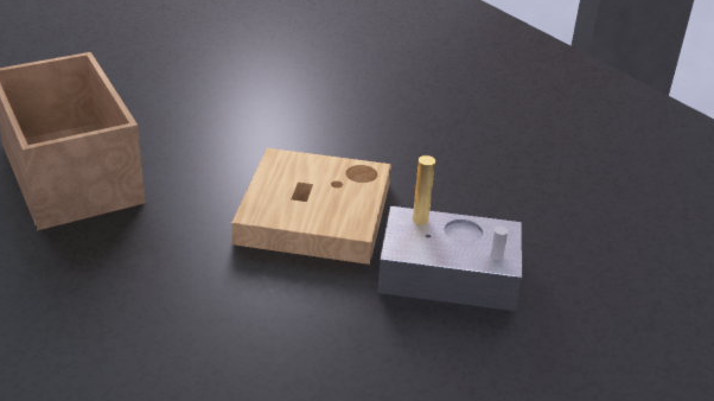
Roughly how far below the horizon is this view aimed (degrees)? 36
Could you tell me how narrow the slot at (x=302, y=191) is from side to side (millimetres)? 14
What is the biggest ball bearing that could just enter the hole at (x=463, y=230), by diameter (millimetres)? 30
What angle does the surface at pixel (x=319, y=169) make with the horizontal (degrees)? 0
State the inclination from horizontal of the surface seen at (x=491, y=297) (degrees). 90
